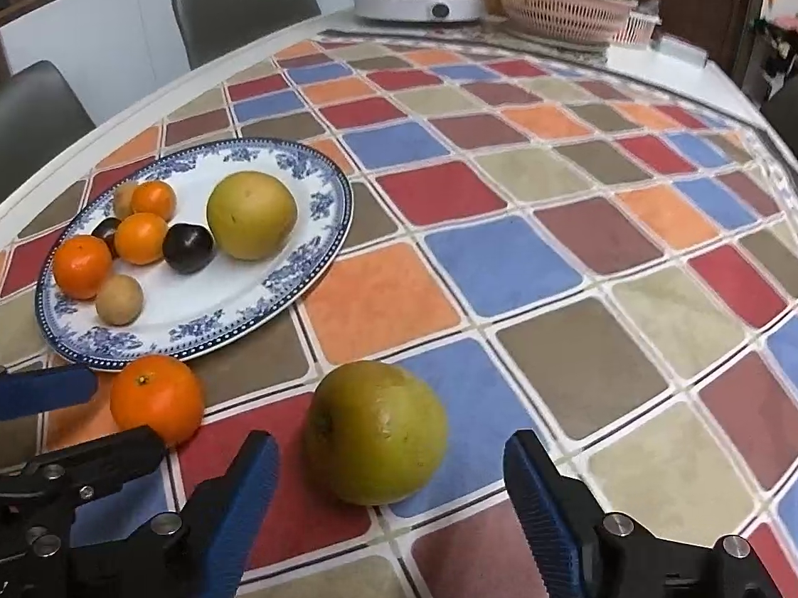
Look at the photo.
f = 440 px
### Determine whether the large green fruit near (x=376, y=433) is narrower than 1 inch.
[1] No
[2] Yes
1

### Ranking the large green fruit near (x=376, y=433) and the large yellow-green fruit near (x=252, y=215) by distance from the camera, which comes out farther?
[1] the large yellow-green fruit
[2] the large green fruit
1

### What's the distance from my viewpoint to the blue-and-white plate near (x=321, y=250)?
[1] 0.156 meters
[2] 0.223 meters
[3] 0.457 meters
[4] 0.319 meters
2

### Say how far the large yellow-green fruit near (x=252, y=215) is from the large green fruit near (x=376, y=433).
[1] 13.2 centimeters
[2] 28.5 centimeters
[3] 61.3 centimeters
1

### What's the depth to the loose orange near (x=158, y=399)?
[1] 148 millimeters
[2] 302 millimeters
1

